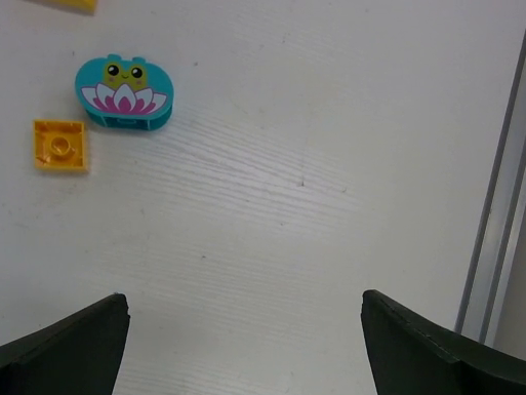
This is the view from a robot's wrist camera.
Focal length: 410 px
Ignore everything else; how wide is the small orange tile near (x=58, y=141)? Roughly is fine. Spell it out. Three centimetres
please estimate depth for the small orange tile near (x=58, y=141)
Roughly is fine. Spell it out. Twenty-seven centimetres
